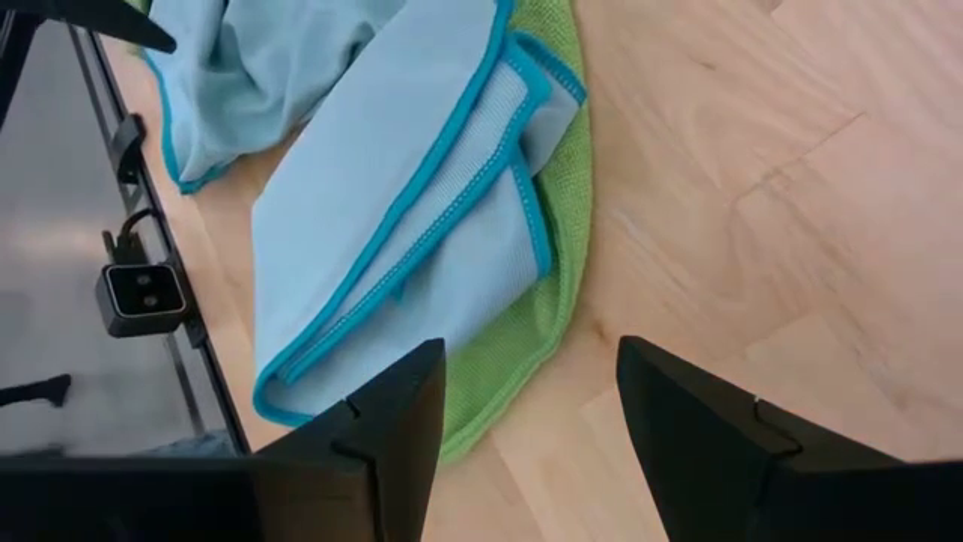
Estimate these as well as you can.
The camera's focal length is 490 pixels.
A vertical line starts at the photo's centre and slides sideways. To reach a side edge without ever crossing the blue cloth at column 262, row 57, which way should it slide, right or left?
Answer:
Right
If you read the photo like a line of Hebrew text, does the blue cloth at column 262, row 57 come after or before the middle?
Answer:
After
